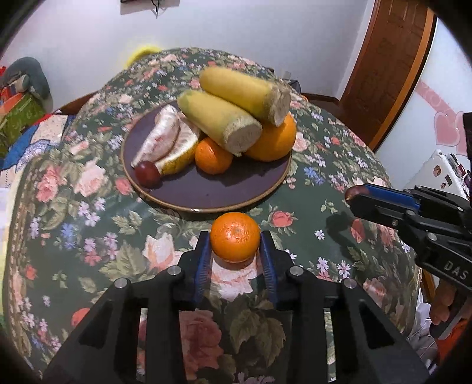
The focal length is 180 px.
If the robot must leave behind whichever item appears nearer the top of the photo, which of the dimpled tangerine at (234,236) or the dark red fruit at (147,177) does it take?
Options: the dimpled tangerine | the dark red fruit
the dimpled tangerine
Would the centre of the photo get closer to the dark red fruit at (147,177) if the dark red fruit at (147,177) were nudged slightly leftward?
Options: yes | no
no
Pulling a string tight with the dark red fruit at (147,177) as the anchor and the dimpled tangerine at (234,236) as the far end, which way does it stretch in the image, left or right?
Options: right | left
right
If I poke the dark floral cloth at (88,212) on its left side, will it slide toward the centre of the photo?
Options: no | yes
yes
